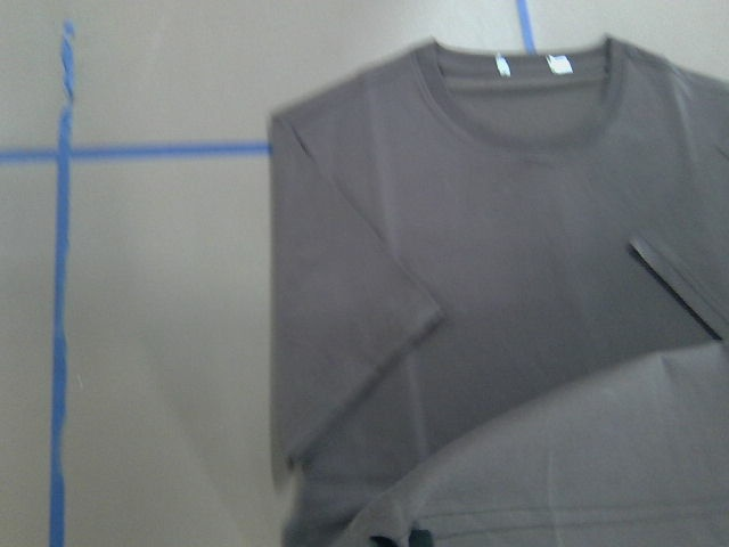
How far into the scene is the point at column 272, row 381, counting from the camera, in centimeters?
40.1 cm
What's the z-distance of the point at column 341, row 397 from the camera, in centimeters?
40.3 cm
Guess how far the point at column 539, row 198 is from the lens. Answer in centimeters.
45.5 cm
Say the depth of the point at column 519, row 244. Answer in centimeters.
44.4 cm
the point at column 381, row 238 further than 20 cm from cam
Yes
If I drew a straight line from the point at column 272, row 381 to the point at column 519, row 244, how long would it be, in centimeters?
23.0 cm
